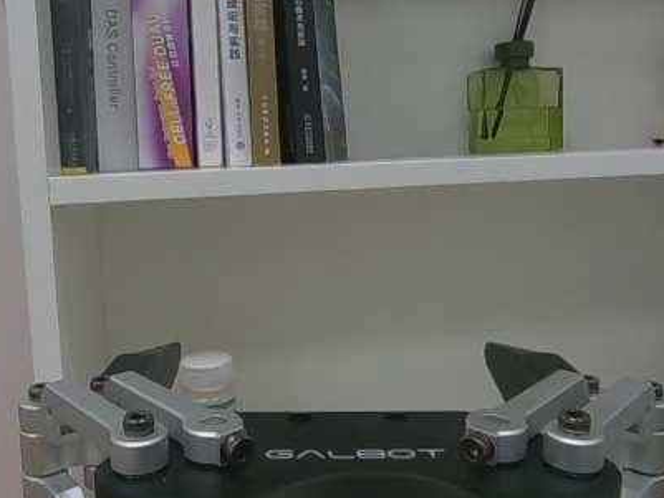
Determine whether the surface at [235, 103] is positioned at a distance of less than 1 m from the camera. Reply YES or NO. Answer: YES
For this image, determine the depth of the surface at [7, 386]. Answer: I'd estimate 0.656 m.
At what distance from the camera does the surface at [254, 136] appear? Answer: Roughly 0.477 m.
For my depth test, please say which of the surface at [143, 308] and the surface at [63, 283] is the farther object. Answer: The surface at [143, 308] is the farther one.
From the camera's point of view, which is nearer: the surface at [5, 121] or the surface at [404, 255]? Answer: the surface at [5, 121]
